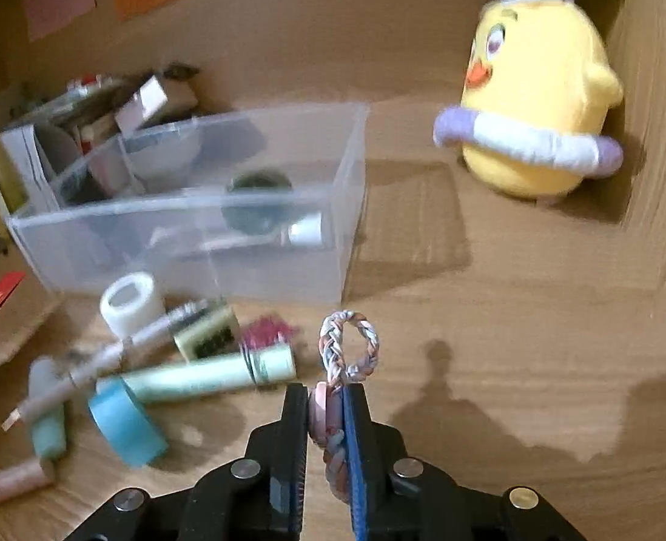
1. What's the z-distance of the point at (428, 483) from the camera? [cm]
6.8 cm
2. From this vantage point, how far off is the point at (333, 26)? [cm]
33.2 cm
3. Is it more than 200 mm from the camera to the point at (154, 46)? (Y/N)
Y
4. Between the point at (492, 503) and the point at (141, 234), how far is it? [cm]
21.0 cm
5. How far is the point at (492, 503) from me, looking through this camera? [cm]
6.6 cm
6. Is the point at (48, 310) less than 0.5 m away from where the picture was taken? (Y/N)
Y
